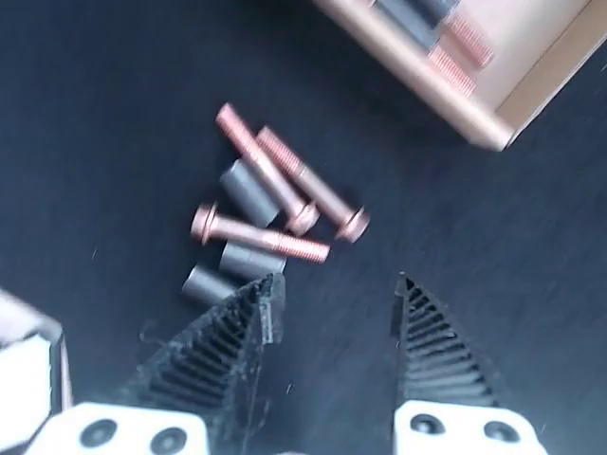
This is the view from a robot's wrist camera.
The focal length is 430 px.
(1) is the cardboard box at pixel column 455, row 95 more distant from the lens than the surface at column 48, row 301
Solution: no
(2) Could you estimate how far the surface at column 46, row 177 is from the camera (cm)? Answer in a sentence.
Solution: Looking through the camera, the surface at column 46, row 177 is about 25.1 centimeters away.
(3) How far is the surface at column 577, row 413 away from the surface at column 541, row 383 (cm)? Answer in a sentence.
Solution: The surface at column 577, row 413 and the surface at column 541, row 383 are 3.5 centimeters apart.
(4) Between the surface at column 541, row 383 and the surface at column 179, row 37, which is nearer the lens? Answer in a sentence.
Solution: When the surface at column 179, row 37 and the surface at column 541, row 383 are compared by distance to the camera, the closer is the surface at column 179, row 37.
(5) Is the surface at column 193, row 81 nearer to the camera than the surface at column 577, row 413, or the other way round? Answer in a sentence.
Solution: Between the surface at column 577, row 413 and the surface at column 193, row 81, the one that comes first in depth is the surface at column 193, row 81.
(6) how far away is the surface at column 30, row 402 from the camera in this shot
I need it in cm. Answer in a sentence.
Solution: Seen from the camera, the surface at column 30, row 402 lies at a depth of 25.5 centimeters.
